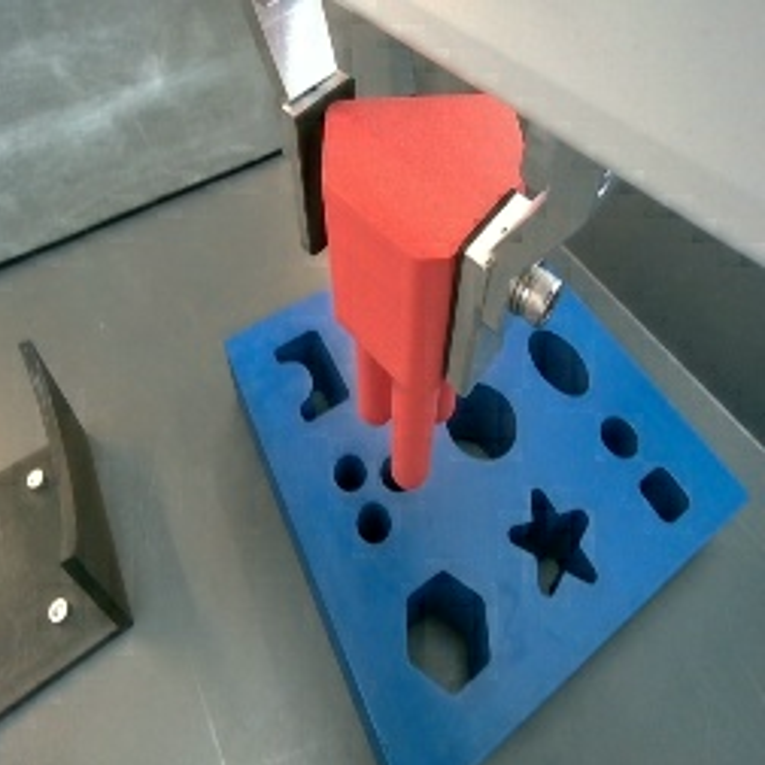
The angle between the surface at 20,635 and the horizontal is 1°.
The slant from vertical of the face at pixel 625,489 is 90°.
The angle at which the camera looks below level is 51°.
